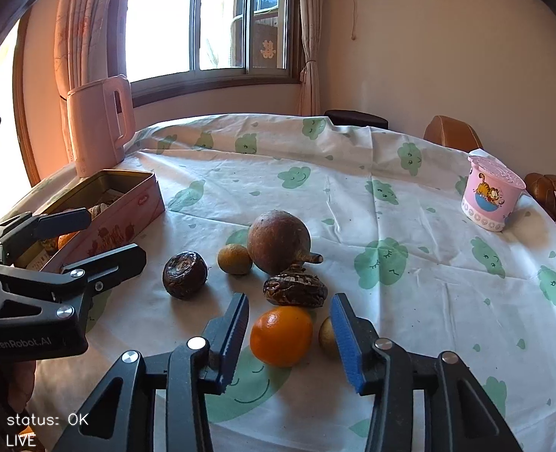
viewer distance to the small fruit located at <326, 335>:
12 cm
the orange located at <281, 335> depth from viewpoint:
11 cm
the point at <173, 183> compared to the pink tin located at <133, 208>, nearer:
the pink tin located at <133, 208>
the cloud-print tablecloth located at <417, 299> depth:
15 cm
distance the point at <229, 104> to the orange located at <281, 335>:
171 cm
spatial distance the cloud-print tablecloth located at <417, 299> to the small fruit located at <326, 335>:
9 cm
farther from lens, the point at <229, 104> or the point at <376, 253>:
the point at <229, 104>
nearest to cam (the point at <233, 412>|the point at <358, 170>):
the point at <233, 412>
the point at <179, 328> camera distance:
14 cm
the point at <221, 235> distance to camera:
22 cm
